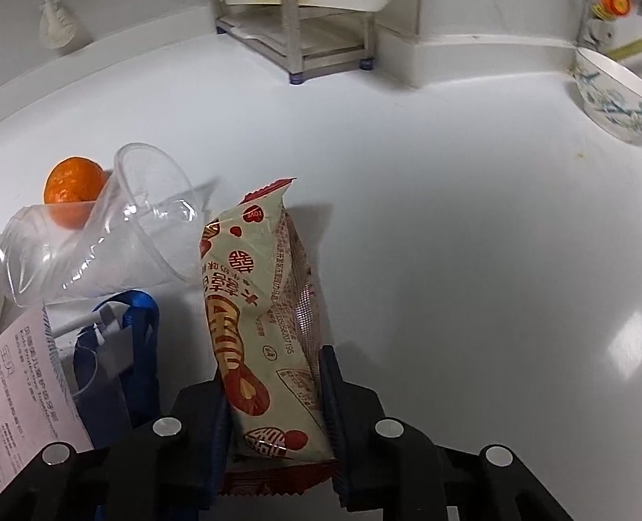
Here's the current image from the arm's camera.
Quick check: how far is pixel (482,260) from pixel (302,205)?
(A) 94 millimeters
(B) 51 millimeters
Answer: A
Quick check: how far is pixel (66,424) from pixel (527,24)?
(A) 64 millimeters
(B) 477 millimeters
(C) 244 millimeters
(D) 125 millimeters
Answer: B
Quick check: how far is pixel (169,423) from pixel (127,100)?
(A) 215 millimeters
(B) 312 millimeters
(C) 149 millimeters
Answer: B
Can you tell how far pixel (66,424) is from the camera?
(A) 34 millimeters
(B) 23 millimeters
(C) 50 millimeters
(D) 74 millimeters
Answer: D
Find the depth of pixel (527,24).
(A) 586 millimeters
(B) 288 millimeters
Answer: B
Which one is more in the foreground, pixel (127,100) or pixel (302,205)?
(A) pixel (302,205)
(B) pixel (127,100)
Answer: A
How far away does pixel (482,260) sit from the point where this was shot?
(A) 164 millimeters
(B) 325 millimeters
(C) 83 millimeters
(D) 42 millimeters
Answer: A
